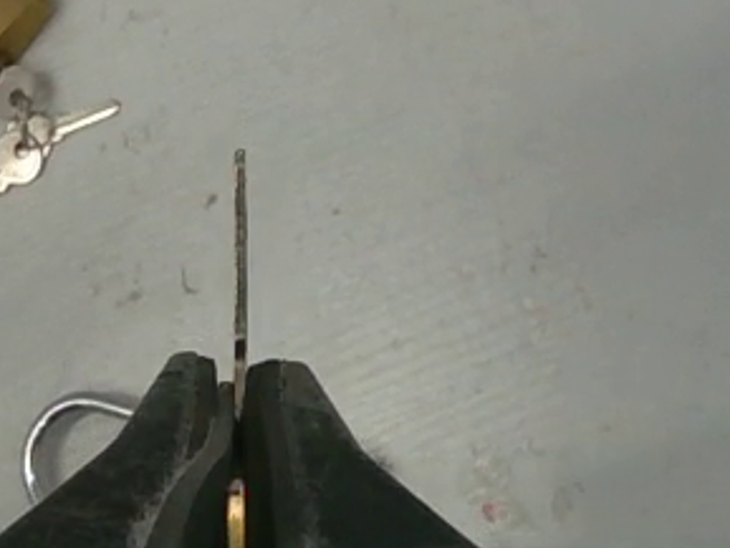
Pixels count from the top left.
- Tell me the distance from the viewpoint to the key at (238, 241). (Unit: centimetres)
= 35.5
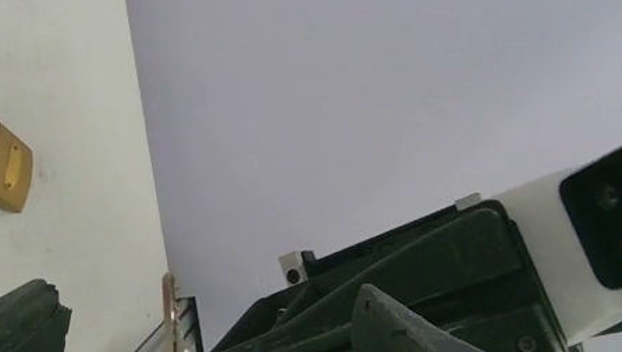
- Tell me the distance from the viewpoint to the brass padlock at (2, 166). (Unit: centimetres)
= 42.1
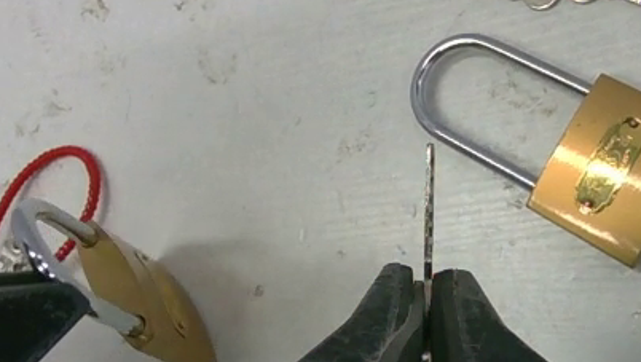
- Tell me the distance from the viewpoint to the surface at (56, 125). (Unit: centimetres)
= 40.1
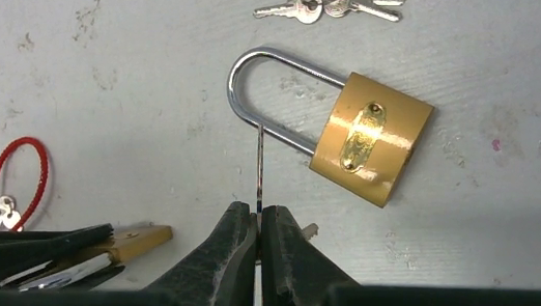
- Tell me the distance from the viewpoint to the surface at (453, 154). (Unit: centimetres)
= 22.5
